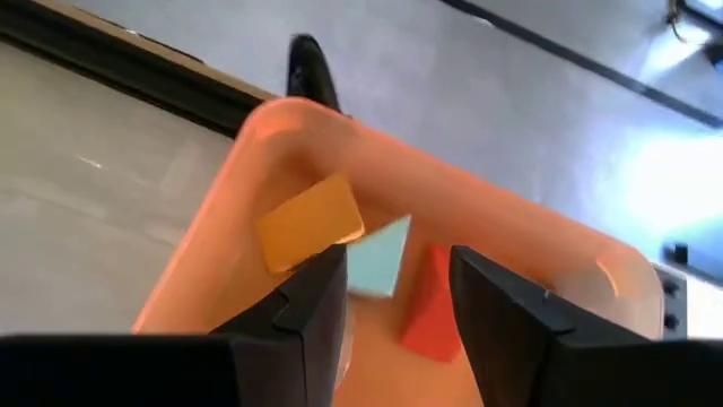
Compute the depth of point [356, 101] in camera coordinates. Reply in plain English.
The camera is 1.26 m from point [356, 101].

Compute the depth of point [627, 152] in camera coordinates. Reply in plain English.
The camera is 1.47 m from point [627, 152].

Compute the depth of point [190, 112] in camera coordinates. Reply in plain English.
The camera is 0.20 m from point [190, 112].

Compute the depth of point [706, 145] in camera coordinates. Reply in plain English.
The camera is 1.58 m from point [706, 145].

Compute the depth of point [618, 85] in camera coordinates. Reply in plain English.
The camera is 1.58 m from point [618, 85].

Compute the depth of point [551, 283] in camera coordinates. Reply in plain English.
The camera is 0.19 m from point [551, 283].

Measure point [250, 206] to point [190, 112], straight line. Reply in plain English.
About 0.07 m apart.

